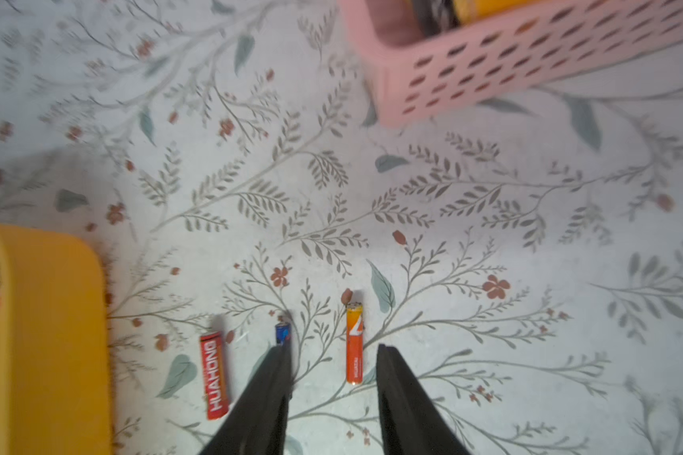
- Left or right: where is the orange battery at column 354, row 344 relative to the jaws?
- Right, as far as I can tell.
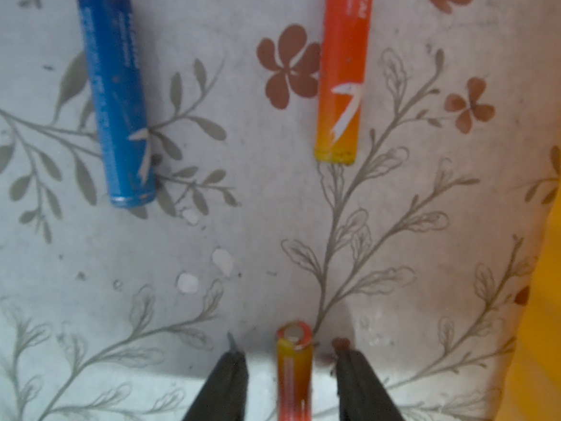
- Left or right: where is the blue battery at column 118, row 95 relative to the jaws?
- Left, as far as I can tell.
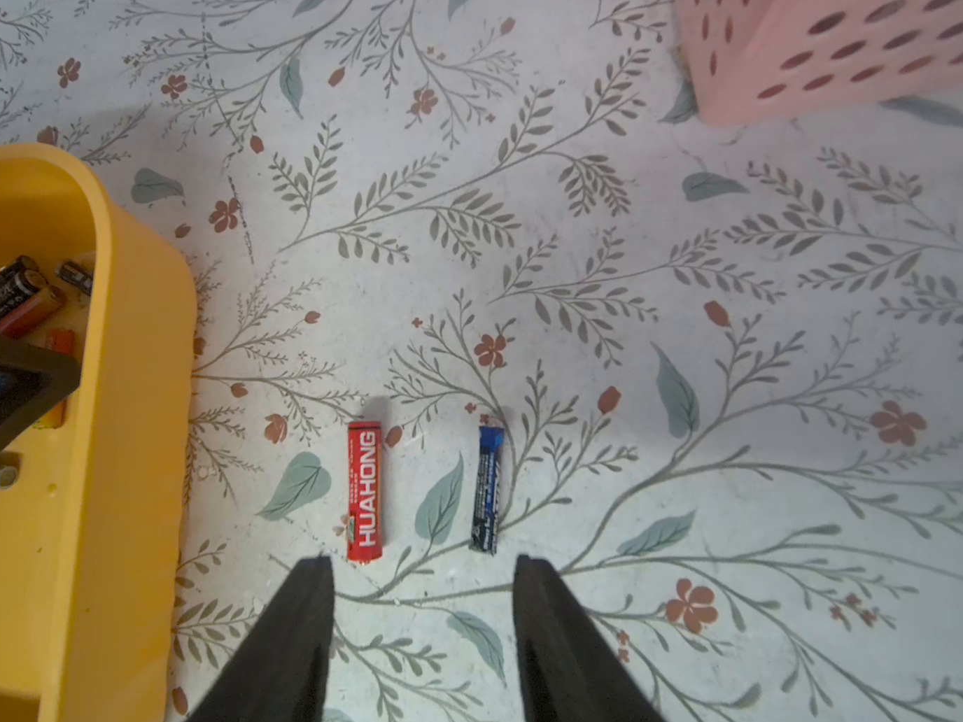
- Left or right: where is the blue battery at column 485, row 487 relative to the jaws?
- Right, as far as I can tell.
